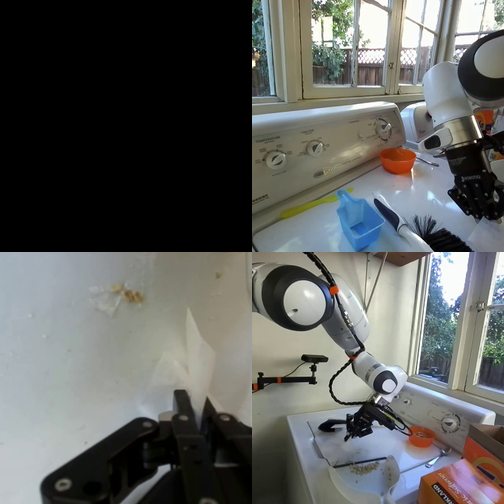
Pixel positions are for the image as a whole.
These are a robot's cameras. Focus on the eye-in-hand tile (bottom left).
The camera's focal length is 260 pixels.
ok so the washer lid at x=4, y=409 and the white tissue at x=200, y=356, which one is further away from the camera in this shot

The white tissue.

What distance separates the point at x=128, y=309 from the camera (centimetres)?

14.0 centimetres.

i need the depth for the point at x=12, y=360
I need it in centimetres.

11.7 centimetres.

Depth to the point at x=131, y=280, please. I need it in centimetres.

13.5 centimetres.

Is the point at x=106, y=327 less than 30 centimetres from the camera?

Yes.

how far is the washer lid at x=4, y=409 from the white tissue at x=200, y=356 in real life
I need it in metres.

0.114 metres.

